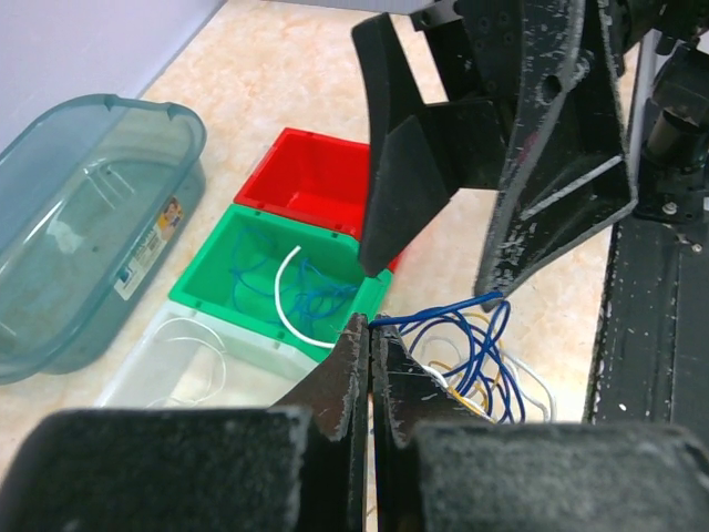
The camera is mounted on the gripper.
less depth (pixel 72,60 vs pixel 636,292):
pixel 636,292
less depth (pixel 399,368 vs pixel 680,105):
pixel 399,368
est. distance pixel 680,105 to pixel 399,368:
50.2 cm
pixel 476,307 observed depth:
48.9 cm
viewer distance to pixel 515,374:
44.9 cm
